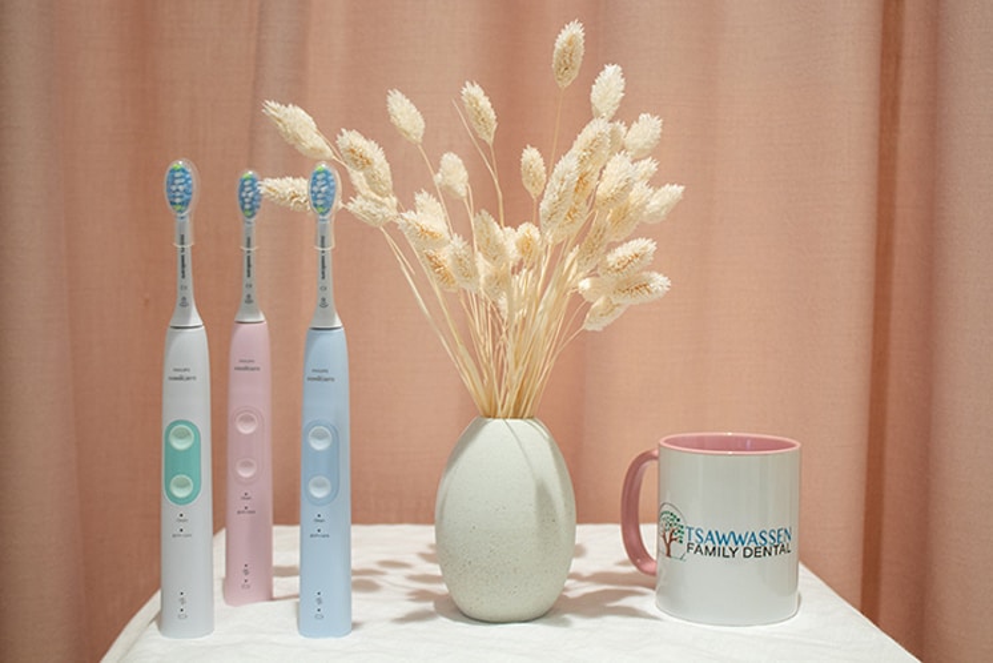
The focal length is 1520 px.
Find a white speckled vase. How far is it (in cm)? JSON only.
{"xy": [506, 521], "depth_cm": 82.5}
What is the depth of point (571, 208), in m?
0.815
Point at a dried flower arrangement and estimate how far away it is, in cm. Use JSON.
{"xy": [505, 261], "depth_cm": 82.0}
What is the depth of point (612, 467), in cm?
106.1
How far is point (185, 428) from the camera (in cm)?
80.5
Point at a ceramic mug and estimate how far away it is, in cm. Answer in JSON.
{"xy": [720, 526], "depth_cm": 83.2}
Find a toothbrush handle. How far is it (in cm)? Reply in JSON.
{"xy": [326, 490], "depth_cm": 80.6}
